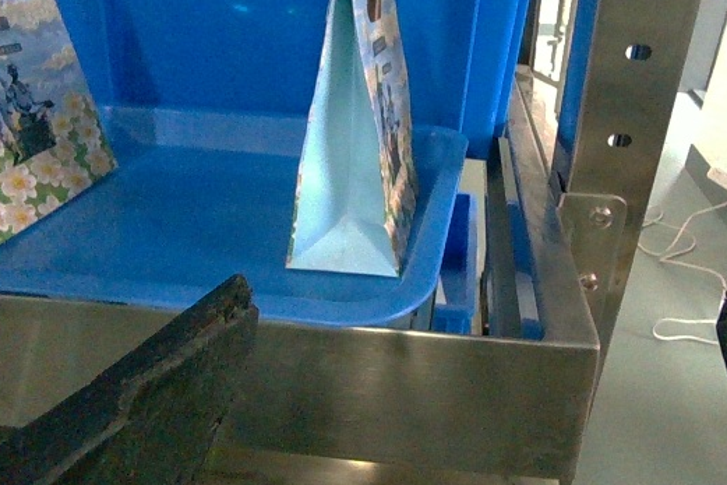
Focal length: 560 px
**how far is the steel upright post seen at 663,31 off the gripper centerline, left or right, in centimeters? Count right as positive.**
10.6

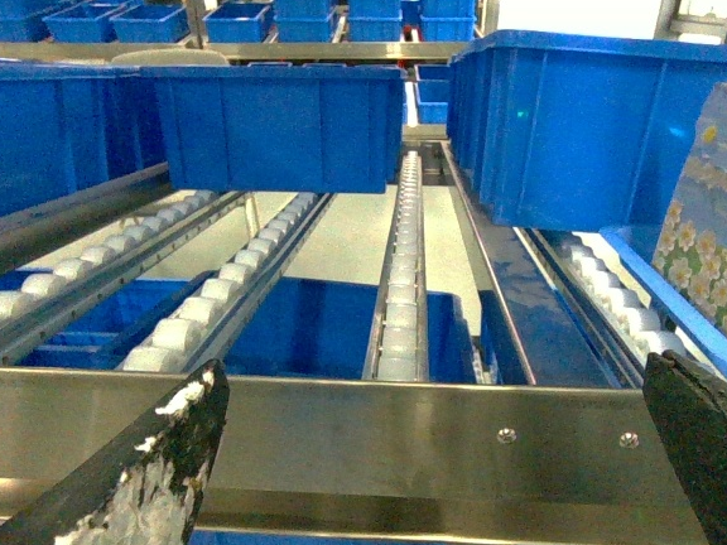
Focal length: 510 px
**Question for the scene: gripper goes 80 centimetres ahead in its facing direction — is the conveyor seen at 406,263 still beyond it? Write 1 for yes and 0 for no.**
0

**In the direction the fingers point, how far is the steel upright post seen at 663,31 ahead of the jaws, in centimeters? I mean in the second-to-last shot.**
21.2

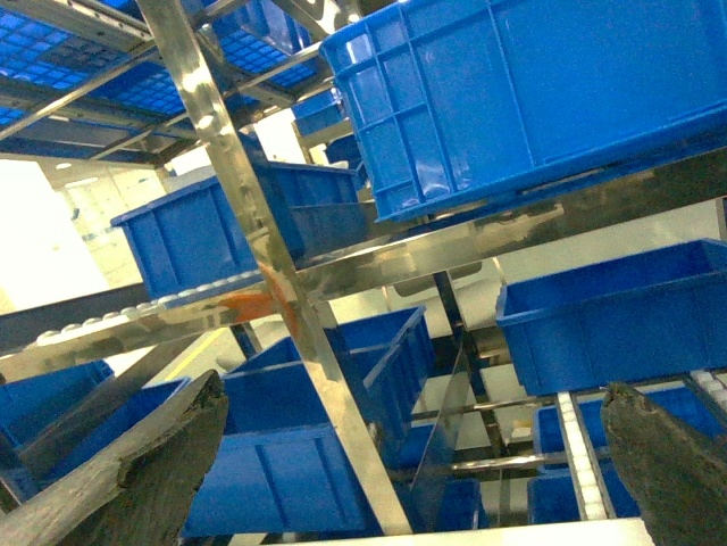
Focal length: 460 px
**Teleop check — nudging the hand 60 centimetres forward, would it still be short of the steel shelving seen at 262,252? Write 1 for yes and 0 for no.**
0

